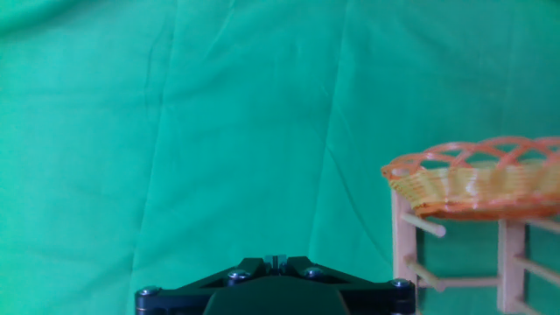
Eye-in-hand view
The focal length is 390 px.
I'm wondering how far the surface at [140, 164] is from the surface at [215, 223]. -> 10.2 cm
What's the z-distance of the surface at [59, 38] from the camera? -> 42.3 cm
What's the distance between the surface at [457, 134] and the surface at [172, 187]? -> 31.0 cm
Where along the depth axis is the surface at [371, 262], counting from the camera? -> 42.5 cm
